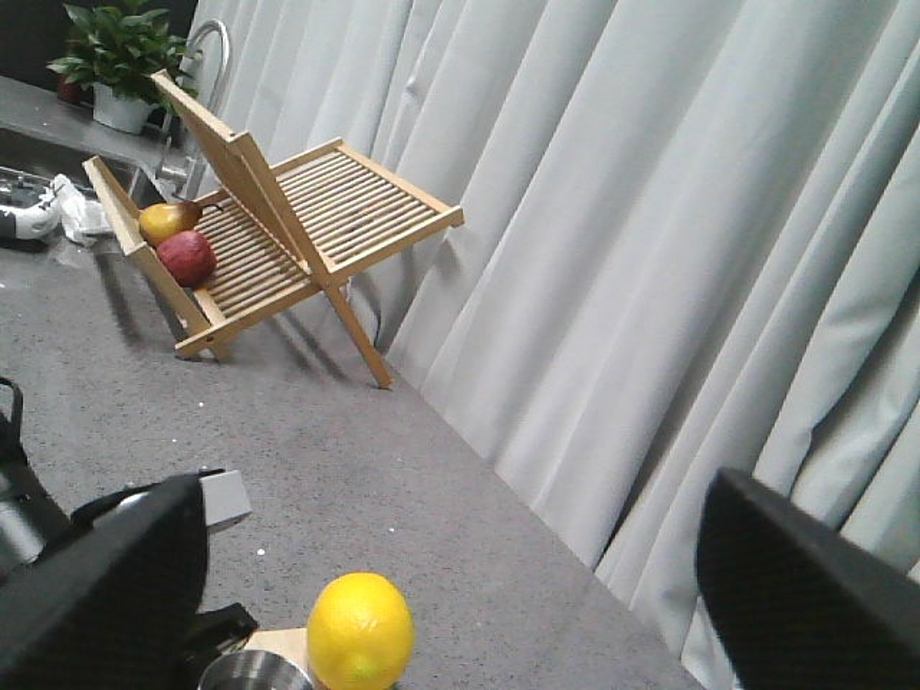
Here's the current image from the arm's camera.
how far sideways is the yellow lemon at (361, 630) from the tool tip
It comes to 0.057 m to the left.

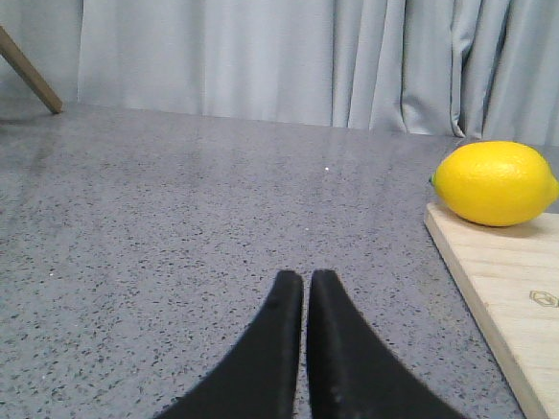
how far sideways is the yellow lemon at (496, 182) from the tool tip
It comes to 0.138 m to the right.

